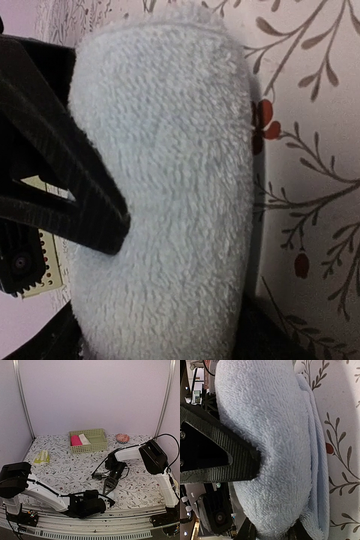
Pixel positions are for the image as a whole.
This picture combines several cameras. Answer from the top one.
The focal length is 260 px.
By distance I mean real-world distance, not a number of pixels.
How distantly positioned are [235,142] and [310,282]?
0.171ft

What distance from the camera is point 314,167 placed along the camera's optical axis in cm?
7.0

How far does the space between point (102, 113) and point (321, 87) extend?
62mm

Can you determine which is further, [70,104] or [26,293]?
[26,293]

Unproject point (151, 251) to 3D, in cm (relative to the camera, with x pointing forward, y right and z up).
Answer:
(6.0, -0.7, -1.7)

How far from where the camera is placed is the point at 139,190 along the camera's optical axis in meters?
0.06

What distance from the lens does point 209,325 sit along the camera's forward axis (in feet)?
0.20

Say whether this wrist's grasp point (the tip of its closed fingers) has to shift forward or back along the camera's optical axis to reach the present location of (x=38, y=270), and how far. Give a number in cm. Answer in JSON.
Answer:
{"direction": "forward", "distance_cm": 4.4}

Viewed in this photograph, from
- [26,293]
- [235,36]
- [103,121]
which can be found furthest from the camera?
[26,293]

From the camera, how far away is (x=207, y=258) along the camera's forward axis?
6.1 cm

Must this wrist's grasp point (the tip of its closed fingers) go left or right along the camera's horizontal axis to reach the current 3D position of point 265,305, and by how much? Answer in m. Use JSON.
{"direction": "right", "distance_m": 0.040}

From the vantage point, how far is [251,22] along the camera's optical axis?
0.257 ft

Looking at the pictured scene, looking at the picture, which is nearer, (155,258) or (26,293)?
(155,258)

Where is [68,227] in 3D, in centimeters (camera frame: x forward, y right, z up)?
(6.6, -3.1, -1.3)

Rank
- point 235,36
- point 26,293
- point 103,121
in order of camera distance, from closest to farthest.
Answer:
point 103,121
point 235,36
point 26,293

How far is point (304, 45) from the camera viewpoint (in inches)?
2.59

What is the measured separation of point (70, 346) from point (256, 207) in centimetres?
8.0

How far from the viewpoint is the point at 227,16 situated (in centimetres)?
8.6

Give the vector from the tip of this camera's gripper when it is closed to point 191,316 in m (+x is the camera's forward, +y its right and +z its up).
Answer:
(-0.034, 0.010, 0.015)

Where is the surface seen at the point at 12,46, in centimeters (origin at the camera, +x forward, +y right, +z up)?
(6.2, -5.3, 4.4)

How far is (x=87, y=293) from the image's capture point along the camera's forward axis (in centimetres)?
6.6

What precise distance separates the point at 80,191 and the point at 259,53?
7.3 centimetres

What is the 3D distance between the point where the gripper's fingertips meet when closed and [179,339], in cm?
3.7

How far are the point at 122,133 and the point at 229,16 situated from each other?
0.222 ft

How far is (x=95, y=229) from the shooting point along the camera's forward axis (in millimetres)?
62

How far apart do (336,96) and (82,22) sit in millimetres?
245
